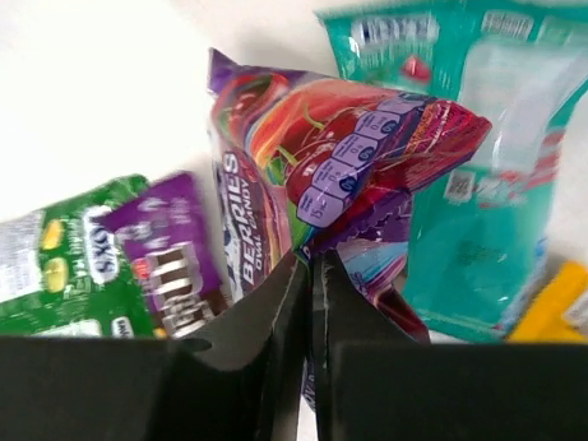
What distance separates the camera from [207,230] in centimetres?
26.7

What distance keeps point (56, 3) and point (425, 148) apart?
0.267 metres

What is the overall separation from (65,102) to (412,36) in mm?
205

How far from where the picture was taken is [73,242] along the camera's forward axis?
28.5cm

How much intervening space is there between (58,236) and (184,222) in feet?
0.253

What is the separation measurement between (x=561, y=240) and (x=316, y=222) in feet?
0.570

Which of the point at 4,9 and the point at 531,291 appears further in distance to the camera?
the point at 4,9

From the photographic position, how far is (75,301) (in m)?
0.277

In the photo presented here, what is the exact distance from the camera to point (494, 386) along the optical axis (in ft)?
0.103

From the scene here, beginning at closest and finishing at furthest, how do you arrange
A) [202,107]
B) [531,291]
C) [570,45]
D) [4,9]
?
1. [570,45]
2. [531,291]
3. [202,107]
4. [4,9]

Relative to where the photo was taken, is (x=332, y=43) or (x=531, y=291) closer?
(x=531, y=291)

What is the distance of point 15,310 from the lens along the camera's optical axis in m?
0.282

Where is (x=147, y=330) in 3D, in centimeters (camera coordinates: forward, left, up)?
(27.9, 7.9, -5.9)

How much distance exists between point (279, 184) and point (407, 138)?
1.39 inches

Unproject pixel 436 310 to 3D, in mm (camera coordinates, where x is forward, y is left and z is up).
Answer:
(237, -69, -43)

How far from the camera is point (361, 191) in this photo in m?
0.129

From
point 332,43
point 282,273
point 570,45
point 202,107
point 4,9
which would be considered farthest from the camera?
point 4,9

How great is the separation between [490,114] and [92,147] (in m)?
0.223

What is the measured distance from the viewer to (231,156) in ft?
0.554

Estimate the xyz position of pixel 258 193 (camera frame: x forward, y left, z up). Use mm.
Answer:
(153, 11, 8)

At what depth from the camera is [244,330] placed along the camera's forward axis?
8.4 centimetres

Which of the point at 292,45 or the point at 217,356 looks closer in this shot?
the point at 217,356

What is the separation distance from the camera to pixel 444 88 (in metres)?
0.227
